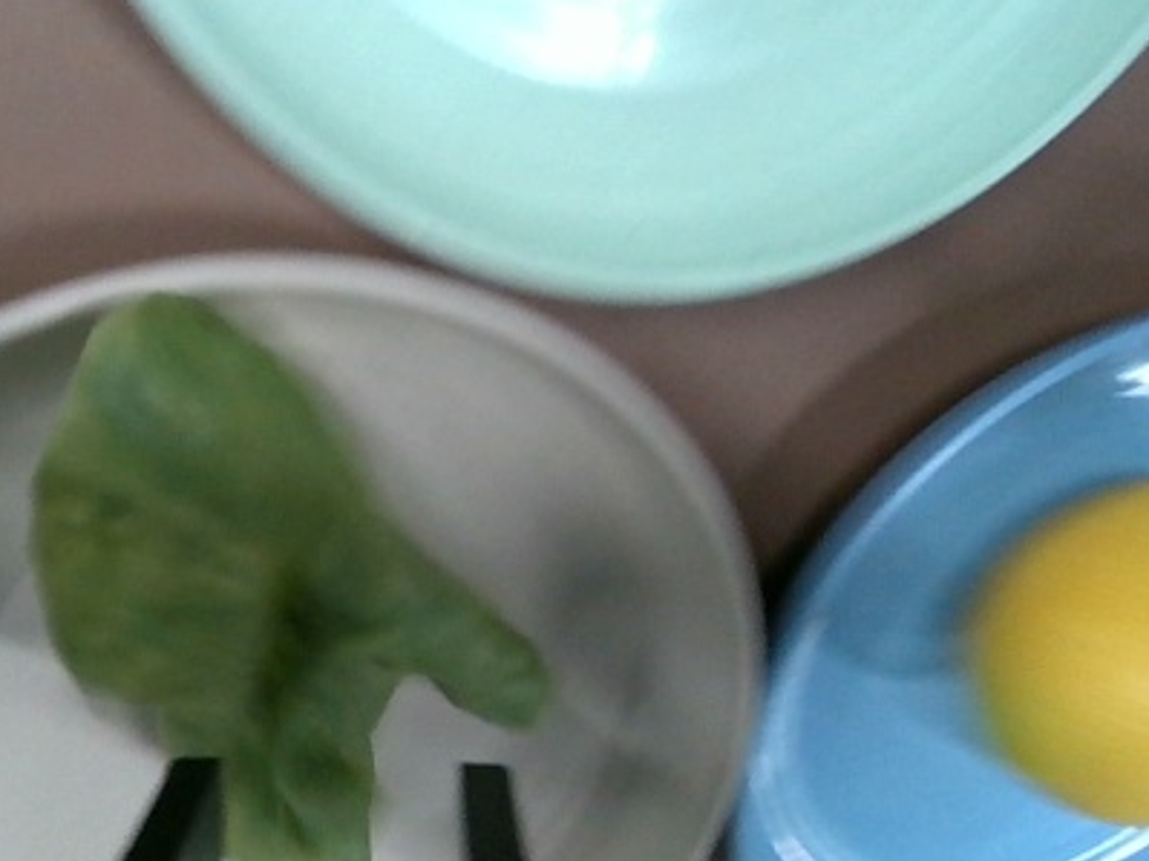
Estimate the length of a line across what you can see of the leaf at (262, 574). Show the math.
Real size ≈ 5.7 cm
Edges: (117, 701), (371, 480)
Apparent size = √((371 - 117)² + (701 - 480)²) = 337 px
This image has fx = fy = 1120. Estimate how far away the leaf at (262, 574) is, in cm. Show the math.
Depth = focal length × real size / apparent size = 1120 × 5.7 / 337 = 18.9 cm
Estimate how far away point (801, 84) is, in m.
0.186
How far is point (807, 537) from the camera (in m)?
0.238
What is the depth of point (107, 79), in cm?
17.1
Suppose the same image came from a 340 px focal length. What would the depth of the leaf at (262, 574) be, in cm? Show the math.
Depth = focal length × real size / apparent size = 340 × 5.7 / 337 = 5.8 cm
